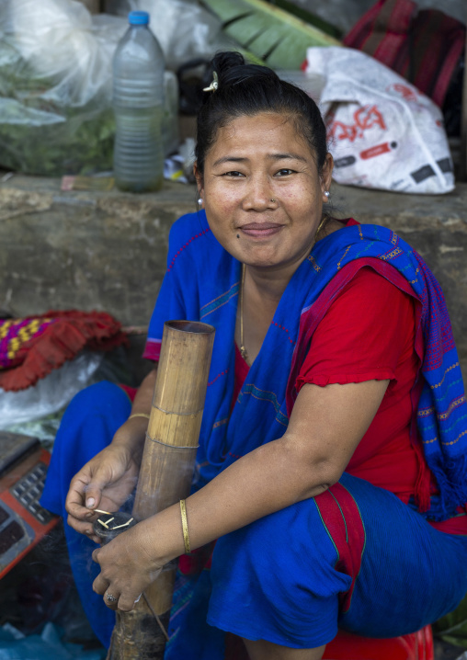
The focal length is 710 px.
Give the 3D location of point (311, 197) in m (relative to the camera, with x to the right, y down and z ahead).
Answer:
(0.18, -0.30, 1.61)

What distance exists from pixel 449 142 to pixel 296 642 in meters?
2.46

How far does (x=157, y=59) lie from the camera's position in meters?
2.96

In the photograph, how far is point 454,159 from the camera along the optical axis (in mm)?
3248

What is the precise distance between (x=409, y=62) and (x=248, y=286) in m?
1.94

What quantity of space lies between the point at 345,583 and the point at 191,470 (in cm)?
41

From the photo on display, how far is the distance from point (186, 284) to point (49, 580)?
902 millimetres

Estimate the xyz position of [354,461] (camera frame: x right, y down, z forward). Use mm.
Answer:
(300, 327, 1759)

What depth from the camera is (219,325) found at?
1.89 metres

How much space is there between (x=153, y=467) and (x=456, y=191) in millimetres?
1966

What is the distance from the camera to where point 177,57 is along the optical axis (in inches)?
139

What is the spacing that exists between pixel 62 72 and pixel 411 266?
6.72 feet

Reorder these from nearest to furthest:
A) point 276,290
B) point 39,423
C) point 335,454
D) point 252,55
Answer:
point 335,454
point 276,290
point 39,423
point 252,55

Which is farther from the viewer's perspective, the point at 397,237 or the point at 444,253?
the point at 444,253

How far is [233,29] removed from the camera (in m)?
3.57

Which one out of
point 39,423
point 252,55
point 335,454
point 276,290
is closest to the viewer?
point 335,454

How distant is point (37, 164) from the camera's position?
123 inches

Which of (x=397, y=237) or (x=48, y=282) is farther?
(x=48, y=282)

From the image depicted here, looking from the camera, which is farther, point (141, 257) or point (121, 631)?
point (141, 257)

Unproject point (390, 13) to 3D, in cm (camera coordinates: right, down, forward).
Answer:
(72, -145, 326)

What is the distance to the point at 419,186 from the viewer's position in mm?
2871

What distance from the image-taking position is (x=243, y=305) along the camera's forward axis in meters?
1.95

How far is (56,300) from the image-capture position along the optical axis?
3023 millimetres
